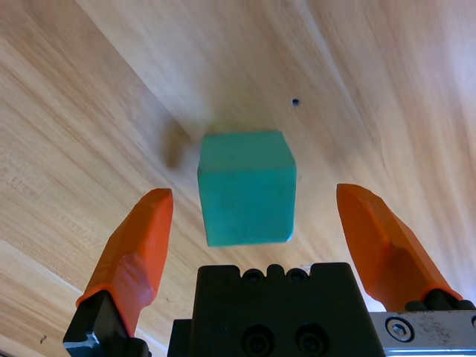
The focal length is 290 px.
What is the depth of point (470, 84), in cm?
14.2
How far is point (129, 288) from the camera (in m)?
0.09
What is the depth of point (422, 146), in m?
0.16
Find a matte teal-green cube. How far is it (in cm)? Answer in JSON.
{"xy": [247, 169], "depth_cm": 11.8}
